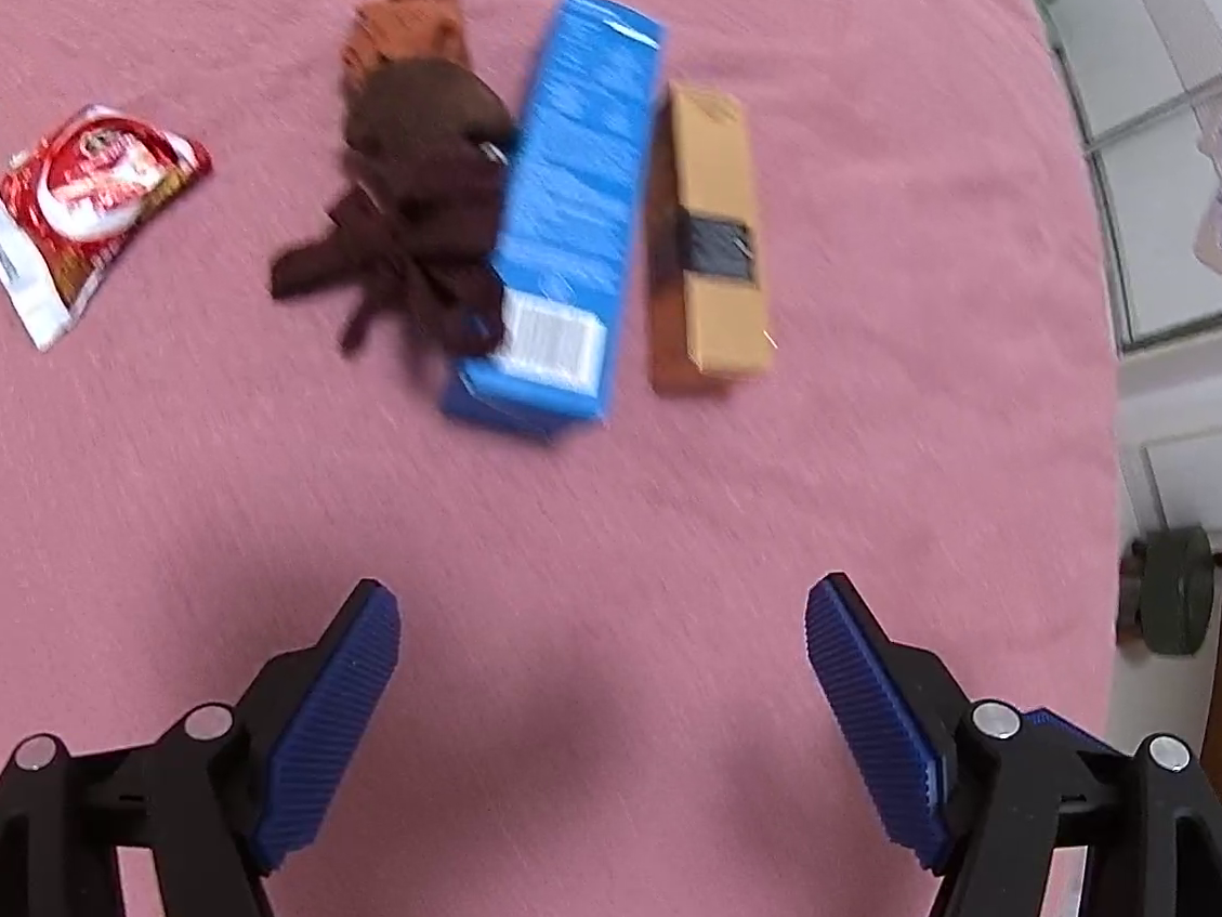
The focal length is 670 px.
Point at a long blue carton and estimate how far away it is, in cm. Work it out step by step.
Location: (561, 201)
Edge pixels: (503, 200), (634, 236)
Apparent size = sqrt((634 - 503)^2 + (236 - 200)^2) = 136 px
Actual size ≈ 4.4 cm
Depth = focal length * actual size / apparent size = 670 * 4.4 / 136 = 21.7 cm
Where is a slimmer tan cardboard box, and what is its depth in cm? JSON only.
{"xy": [708, 234], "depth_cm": 23.6}
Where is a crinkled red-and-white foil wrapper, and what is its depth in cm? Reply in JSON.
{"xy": [87, 213], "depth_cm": 17.0}
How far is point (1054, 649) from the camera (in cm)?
33.6
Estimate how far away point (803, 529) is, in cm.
26.8
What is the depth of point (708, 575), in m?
0.247
